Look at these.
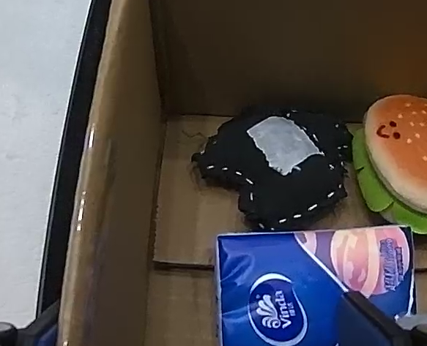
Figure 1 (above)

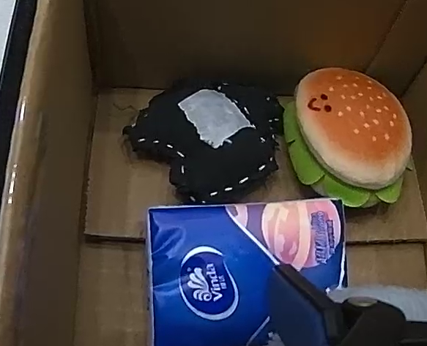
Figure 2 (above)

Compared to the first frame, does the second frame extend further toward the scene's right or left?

Right.

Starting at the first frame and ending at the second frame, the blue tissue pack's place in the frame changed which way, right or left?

Left.

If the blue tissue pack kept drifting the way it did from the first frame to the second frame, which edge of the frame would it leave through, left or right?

Left.

